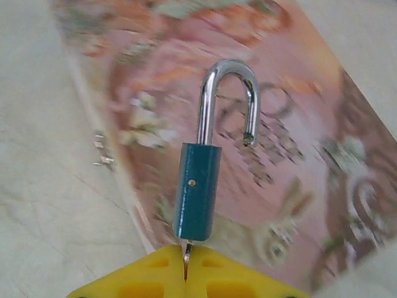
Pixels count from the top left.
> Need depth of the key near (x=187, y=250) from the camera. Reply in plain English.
The key near (x=187, y=250) is at a depth of 8.6 cm.
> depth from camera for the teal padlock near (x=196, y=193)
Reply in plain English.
The range from the camera to the teal padlock near (x=196, y=193) is 8.1 cm.
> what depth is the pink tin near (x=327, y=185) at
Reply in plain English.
In camera coordinates, the pink tin near (x=327, y=185) has a depth of 19.5 cm.
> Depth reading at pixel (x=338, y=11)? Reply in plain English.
Pixel (x=338, y=11) lies at roughly 39.0 cm from the camera.
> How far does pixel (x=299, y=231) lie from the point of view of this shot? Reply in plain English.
Pixel (x=299, y=231) appears at a camera distance of 18.0 cm.
